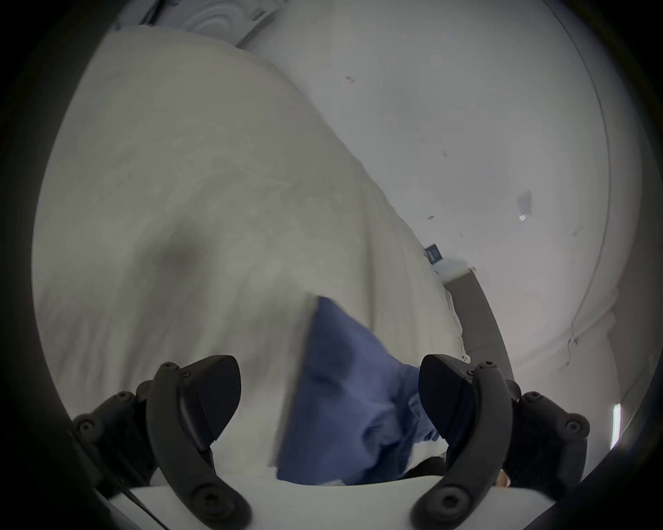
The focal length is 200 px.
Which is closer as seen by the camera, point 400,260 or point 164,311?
point 164,311

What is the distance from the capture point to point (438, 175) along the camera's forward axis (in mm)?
1015

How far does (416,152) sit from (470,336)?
47.27 inches

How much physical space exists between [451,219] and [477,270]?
640 millimetres

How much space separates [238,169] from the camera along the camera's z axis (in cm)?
17.5

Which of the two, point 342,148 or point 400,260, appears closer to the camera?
point 400,260

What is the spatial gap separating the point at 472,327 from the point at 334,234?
130.3 cm

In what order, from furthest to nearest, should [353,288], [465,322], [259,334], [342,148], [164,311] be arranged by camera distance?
1. [465,322]
2. [342,148]
3. [353,288]
4. [259,334]
5. [164,311]

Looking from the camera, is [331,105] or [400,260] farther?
[331,105]

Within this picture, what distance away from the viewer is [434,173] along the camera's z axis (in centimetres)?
101.2

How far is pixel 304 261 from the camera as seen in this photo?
0.20 metres

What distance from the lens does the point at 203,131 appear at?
0.15 metres

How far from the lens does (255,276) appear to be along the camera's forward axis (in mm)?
143

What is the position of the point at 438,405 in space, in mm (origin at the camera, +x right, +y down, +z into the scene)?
(50, 66, 68)

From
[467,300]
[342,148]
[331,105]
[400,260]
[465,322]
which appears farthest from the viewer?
[467,300]

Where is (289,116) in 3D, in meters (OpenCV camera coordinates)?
(-0.103, -0.364, 0.380)

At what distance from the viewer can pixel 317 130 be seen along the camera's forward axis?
1.715ft

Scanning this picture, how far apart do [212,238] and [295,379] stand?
0.396 feet

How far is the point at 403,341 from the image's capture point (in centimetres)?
31.8

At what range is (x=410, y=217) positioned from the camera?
1231 millimetres

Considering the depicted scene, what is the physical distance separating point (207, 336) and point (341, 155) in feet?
2.24

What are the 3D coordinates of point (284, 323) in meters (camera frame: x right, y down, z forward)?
(-0.037, 0.045, 0.145)

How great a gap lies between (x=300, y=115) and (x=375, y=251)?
468mm
